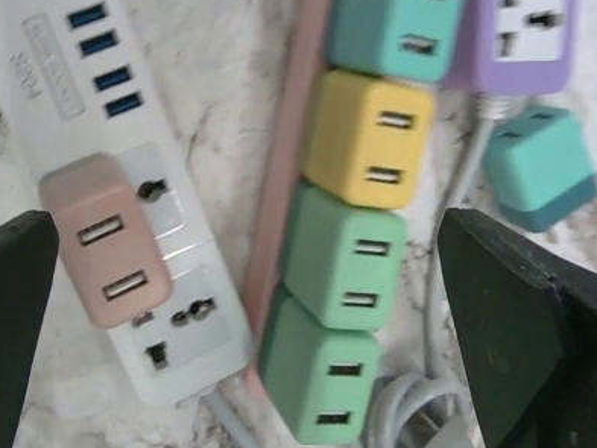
Q: After the wrist spins the camera 360 degrees about its viewing axis, where does the white power strip appear, right or left?
A) right
B) left
A: B)
Q: If the aim is to nudge the white power strip so it ends up further from the teal plug, should the gripper contact the white power strip on its left or right side from the camera's perspective?
A) left
B) right
A: B)
